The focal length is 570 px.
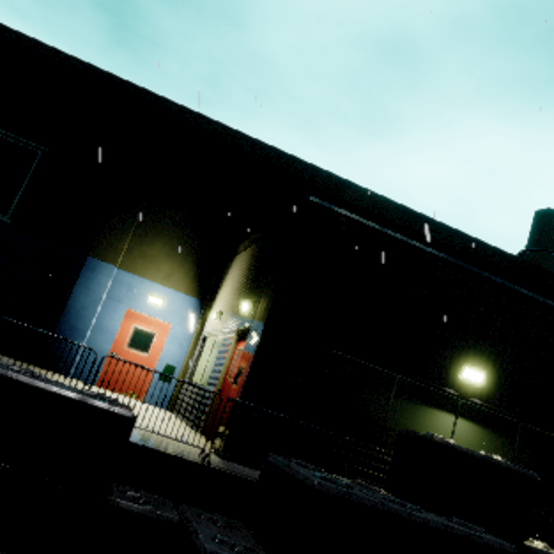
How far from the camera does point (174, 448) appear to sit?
9.07m

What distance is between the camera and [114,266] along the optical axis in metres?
17.6

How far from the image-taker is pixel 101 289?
1742 centimetres

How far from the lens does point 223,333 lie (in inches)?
599

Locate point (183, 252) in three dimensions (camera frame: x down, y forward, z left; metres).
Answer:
(-0.90, 18.50, 3.09)

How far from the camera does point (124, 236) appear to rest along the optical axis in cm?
1779

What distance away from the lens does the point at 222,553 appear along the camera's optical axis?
652 cm

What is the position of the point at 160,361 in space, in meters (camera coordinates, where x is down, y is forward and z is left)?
(2.55, 17.91, 3.65)

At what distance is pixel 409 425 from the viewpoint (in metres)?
11.5

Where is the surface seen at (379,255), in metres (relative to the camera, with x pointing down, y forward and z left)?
(-0.50, 11.65, -2.10)

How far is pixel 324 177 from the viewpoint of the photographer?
1956 cm

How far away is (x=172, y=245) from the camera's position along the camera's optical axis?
60.5ft
